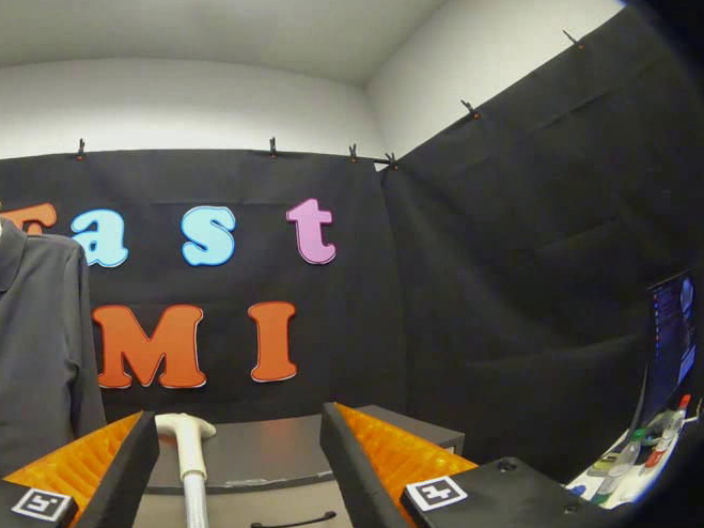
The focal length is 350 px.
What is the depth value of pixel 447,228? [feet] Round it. 5
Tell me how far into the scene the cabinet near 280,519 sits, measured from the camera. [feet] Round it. 1
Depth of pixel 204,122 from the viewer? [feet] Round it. 7
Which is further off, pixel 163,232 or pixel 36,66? pixel 36,66
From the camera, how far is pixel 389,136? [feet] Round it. 9
